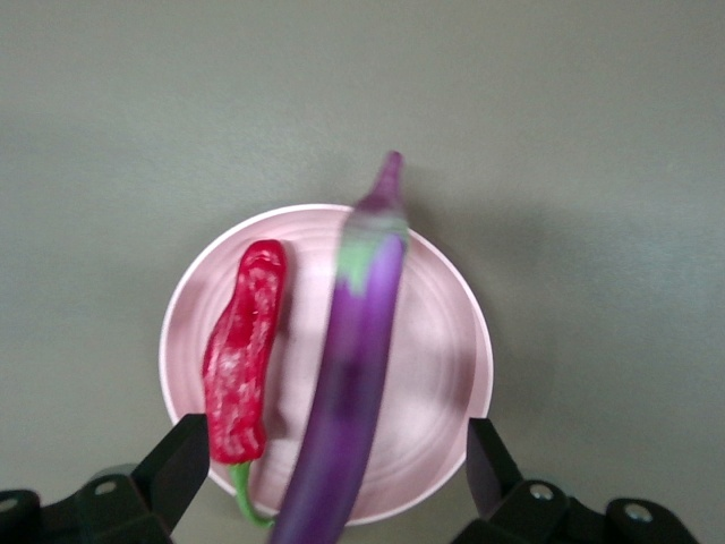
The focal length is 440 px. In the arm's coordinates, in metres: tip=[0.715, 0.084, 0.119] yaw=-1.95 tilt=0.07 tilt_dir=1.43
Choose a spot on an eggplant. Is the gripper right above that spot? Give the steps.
Eggplant: pixel (352, 375)
Spot straight below the gripper: (354, 383)
Offset right in the image ≈ -0.002 m
Offset up in the image ≈ 0.005 m
Image right, in the arm's axes = (cos(yaw), sin(yaw)) = (cos(-1.95), sin(-1.95)) = (-0.370, -0.929)
Image up, in the arm's axes = (-sin(yaw), cos(yaw)) = (0.929, -0.370)
Move = offset right · image right + offset up · image up = -0.002 · (-0.370, -0.929) + 0.005 · (0.929, -0.370) = (0.005, 0.000) m
Target = tip + move = (0.715, 0.084) + (0.005, 0.000) = (0.720, 0.084) m
Distance to move = √(0.005² + 0.000²) = 0.005 m
Lined up (within 0.02 m)? 0.005 < 0.02, so yes
